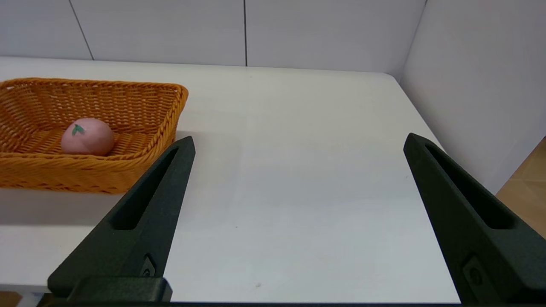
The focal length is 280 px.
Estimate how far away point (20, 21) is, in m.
0.581
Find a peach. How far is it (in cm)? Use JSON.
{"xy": [88, 136], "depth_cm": 37.6}
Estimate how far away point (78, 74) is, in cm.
59.1
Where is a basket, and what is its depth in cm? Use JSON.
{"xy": [140, 110], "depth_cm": 42.9}
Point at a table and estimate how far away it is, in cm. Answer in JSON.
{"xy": [298, 179], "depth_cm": 39.1}
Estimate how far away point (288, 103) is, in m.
0.539
